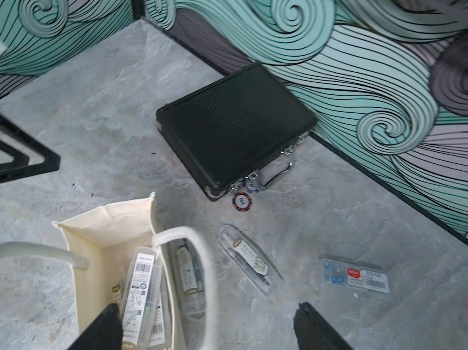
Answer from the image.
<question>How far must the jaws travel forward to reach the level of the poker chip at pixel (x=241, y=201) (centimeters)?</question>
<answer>36.4 centimeters along the approach axis.</answer>
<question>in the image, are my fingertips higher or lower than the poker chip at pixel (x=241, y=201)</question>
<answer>The fingertips are lower in the image.</answer>
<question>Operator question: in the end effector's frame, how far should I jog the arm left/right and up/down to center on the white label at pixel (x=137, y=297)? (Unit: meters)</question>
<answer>It's 0.089 meters to the left and 0.189 meters down.</answer>
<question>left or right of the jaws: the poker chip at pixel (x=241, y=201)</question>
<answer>Right, no doubt.</answer>
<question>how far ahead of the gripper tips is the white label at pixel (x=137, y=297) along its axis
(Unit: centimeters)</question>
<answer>Roughly 16.1 centimeters.</answer>
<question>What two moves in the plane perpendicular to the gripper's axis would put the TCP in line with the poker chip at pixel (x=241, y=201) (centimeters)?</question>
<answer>The in-plane displacement from the gripper axis to the poker chip at pixel (x=241, y=201) amounts to 7.9 centimeters to the right and 16.9 centimeters down.</answer>
